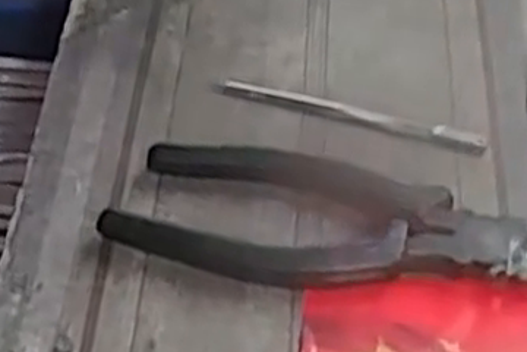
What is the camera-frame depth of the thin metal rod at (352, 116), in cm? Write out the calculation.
Edges: (221, 81), (486, 146)
Real span across the line of sight ≈ 10.7 cm
Span in the image = √((486 − 221)² + (146 − 81)²) = 273 px
Focal length ≈ 1040 px
Distance from the camera = focal length × real span / span in the image = 1040 × 10.7 / 273 = 40.8 cm
